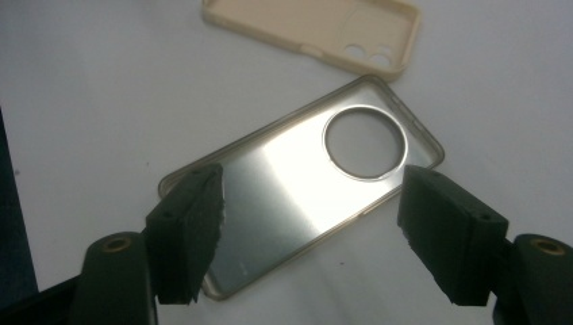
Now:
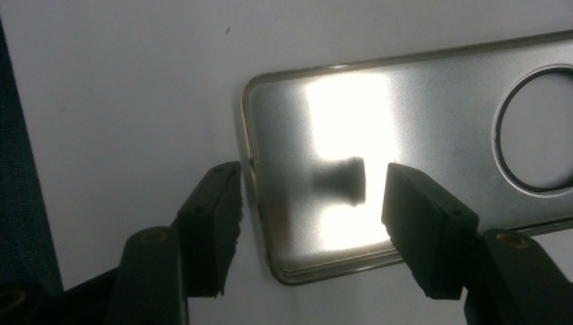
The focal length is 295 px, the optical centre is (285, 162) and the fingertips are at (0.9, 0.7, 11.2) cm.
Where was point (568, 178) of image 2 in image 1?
[395, 162]
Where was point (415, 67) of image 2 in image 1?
[260, 139]
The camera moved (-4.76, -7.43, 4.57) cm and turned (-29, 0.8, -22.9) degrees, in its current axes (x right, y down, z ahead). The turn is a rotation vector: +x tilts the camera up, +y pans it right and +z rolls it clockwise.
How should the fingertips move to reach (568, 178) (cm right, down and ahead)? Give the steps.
In image 1: (395, 162)
Lens distortion: small
Without the rotation = (395, 162) rotated by (29, -0.8, 22.9) degrees = (423, 54)
Disparity in x = 423 - 568 = -145 px
Pixels from centre = 423 - 285 = 138 px
Depth = (focal length × move right - pixels from centre × move ahead) / disparity = (295 × (-4.76) - 138 × 4.57) / (-145) = (-1404.2 - 630.66) / (-145) = -2034.86 / (-145) = 14.0 cm
Right of the camera = (x - centre x) × depth / focal length = (568 - 285) × 14.0 / 295 = 13.4 cm
Down from the camera = (y - centre y) × depth / focal length = (178 - 162) × 14.0 / 295 = 0.8 cm
From the fingertips = (right, down, depth) - fingertips = (13.4, 0.8, 14.0) - (0.9, 0.7, 11.2) = (12.5, 0.1, 2.8) cm
Is that point where the fingertips would close? no
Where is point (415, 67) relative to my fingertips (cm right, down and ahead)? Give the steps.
In image 1: (260, 139)
Lens distortion: small
Without the rotation = (260, 139) rotated by (29, -0.8, 22.9) degrees = (298, -40)
Disparity in x = 298 - 415 = -117 px
Pixels from centre = 298 - 285 = 13 px
Depth = (focal length × move right - pixels from centre × move ahead) / disparity = (295 × (-4.76) - 13 × 4.57) / (-117) = (-1404.2 - 59.41) / (-117) = -1463.61 / (-117) = 12.5 cm
Right of the camera = (x - centre x) × depth / focal length = (415 - 285) × 12.5 / 295 = 5.5 cm
Down from the camera = (y - centre y) × depth / focal length = (67 - 162) × 12.5 / 295 = -4.0 cm
From the fingertips = (right, down, depth) - fingertips = (5.5, -4.0, 12.5) - (0.9, 0.7, 11.2) = (4.6, -4.7, 1.3) cm
Is that point where the fingertips would close? no
